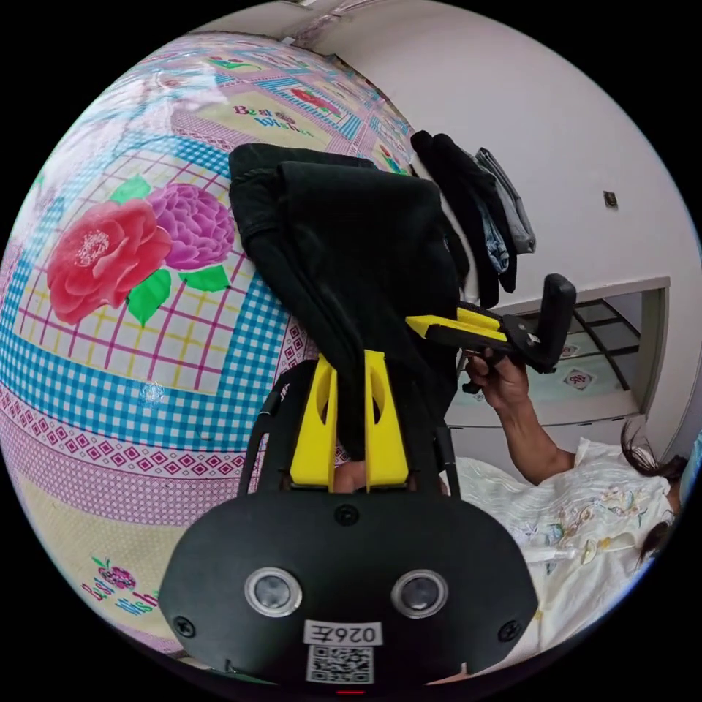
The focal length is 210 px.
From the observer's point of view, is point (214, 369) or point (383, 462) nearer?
point (383, 462)

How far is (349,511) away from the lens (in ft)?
0.158

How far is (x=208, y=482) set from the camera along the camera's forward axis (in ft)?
0.298

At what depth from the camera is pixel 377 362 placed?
0.115 meters

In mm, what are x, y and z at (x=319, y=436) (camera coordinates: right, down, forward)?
(-14, 30, 75)

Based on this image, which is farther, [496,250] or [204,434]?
[496,250]

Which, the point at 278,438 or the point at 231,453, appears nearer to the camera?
the point at 278,438

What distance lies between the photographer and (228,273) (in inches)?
4.51

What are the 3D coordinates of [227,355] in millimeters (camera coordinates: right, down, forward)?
(-79, -1, 111)

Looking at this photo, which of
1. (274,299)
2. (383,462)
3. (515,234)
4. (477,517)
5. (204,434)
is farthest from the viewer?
(515,234)

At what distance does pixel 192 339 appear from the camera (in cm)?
9.6

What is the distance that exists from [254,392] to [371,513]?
10.5cm

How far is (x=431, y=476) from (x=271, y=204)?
18.2cm

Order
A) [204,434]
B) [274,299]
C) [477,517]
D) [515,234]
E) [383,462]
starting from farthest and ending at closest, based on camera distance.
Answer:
[515,234]
[274,299]
[204,434]
[383,462]
[477,517]

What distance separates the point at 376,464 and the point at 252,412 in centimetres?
9.1

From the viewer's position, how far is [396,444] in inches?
2.84

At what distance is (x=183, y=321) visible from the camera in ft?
0.303

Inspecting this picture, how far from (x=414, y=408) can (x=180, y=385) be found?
0.123 m

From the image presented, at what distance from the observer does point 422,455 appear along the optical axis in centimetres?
6.8

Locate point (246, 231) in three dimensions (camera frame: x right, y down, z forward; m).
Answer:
(-0.075, -0.086, 0.113)

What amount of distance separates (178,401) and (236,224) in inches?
5.00

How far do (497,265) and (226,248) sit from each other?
1.944 feet

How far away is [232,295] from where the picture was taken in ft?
0.381
